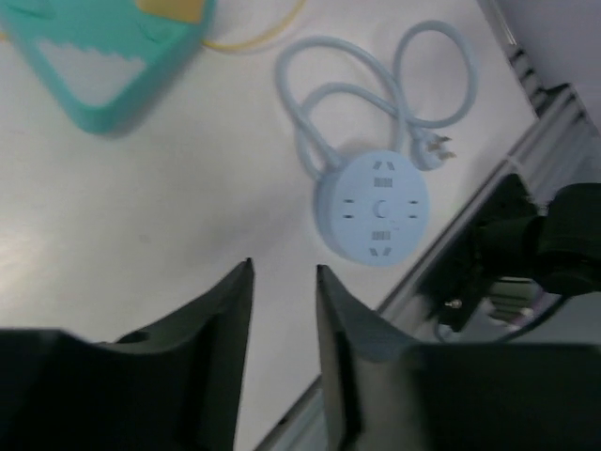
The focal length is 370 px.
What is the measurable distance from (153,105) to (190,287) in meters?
0.137

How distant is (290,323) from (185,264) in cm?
10.0

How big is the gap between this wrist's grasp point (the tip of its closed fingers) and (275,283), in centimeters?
15.8

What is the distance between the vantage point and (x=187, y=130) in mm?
280

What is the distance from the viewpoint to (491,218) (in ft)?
1.326

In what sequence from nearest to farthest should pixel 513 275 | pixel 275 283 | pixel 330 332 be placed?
1. pixel 330 332
2. pixel 275 283
3. pixel 513 275

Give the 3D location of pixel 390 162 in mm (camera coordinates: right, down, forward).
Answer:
(77, -56, 312)

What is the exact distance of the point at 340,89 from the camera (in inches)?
13.46

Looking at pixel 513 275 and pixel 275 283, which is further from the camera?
pixel 513 275

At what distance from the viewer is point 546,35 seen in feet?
1.587

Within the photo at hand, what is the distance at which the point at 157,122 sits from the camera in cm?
27.1

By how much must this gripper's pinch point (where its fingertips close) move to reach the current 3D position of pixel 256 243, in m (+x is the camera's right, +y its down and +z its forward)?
(-0.028, -0.005, 0.150)

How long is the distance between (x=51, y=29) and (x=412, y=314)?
359 millimetres

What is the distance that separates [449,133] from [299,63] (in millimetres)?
188

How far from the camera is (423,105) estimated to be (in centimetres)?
38.9

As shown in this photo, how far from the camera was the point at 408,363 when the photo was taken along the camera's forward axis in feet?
0.124

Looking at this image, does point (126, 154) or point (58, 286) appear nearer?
point (58, 286)

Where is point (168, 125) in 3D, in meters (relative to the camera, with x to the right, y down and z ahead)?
(-0.098, -0.077, 0.274)

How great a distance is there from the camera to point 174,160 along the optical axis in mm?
275

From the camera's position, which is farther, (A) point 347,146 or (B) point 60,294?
(A) point 347,146

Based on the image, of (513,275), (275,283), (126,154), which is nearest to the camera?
(126,154)

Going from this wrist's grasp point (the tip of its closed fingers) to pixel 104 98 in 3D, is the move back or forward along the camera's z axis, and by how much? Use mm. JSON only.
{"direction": "forward", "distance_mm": 63}

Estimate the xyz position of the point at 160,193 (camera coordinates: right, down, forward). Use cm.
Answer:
(-10.2, -2.6, 26.9)

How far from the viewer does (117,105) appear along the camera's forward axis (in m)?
0.220

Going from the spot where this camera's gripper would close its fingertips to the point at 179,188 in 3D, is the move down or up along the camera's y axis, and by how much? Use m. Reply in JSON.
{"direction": "up", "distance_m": 0.047}

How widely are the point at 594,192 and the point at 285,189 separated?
25.6 centimetres

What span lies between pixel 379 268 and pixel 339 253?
0.175 ft
